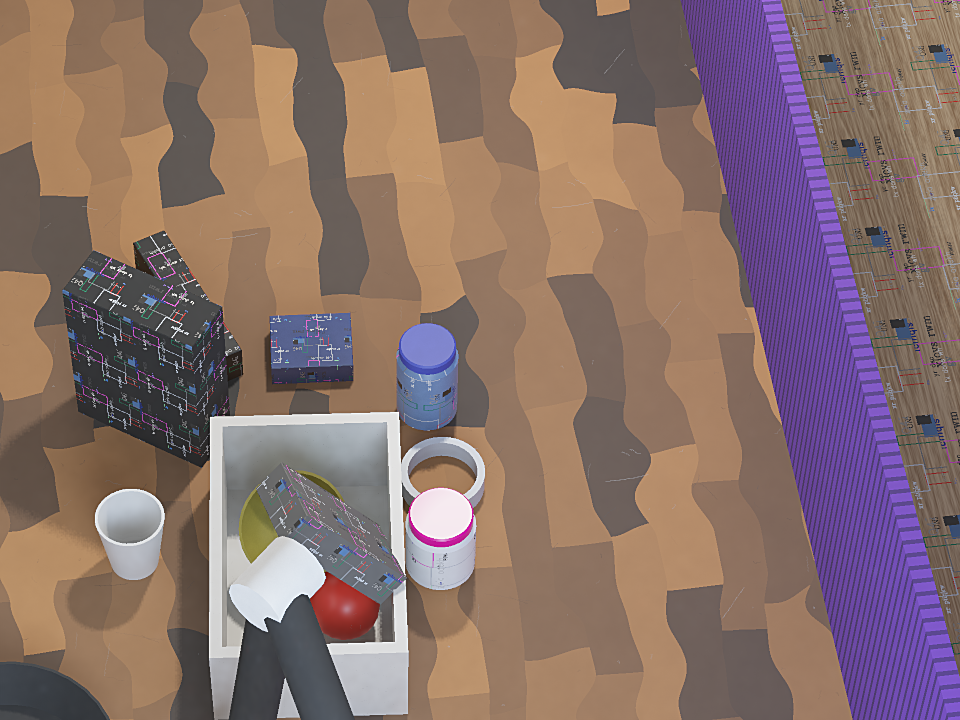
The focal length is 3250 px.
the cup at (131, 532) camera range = 11.4 feet.
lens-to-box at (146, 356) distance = 11.2 feet.
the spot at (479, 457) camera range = 11.6 feet.
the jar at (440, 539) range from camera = 11.1 feet.
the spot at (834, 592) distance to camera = 11.1 feet.
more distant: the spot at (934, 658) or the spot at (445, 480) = The spot at (445, 480).
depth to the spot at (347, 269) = 12.2 feet.
